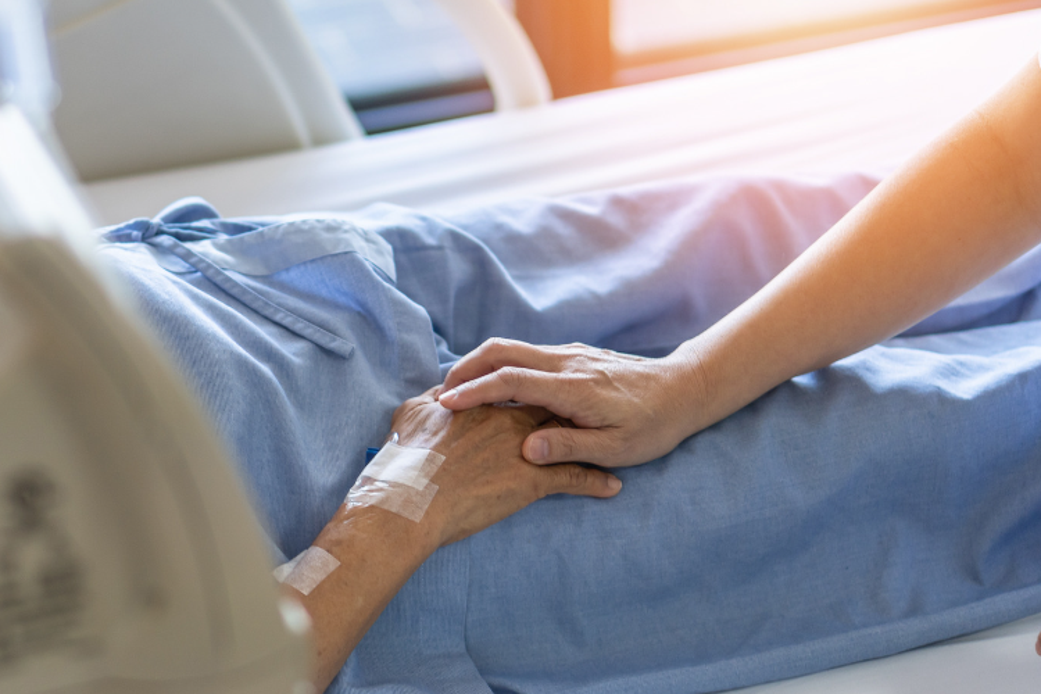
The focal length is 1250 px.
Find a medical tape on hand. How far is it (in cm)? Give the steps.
Position in the image: (397, 482)
Edges: (344, 500), (443, 461)
Size in the image = √((443 − 344)² + (500 − 461)²) = 106 px
Physical size ≈ 6.8 cm
Distance from the camera = focal length × physical size ÷ size in the image = 1250 × 6.8 ÷ 106 = 80.2 cm
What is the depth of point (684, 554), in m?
0.822
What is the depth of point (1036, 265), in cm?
102.1
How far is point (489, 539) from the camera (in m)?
0.810
